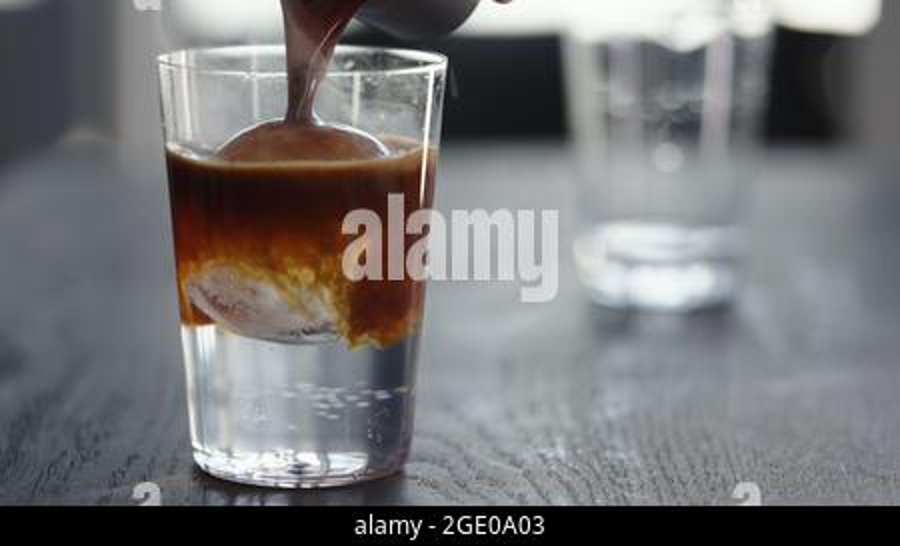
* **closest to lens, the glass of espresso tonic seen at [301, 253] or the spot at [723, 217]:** the glass of espresso tonic seen at [301, 253]
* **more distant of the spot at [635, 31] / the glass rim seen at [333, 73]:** the spot at [635, 31]
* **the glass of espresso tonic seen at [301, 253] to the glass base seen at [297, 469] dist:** 6.1 cm
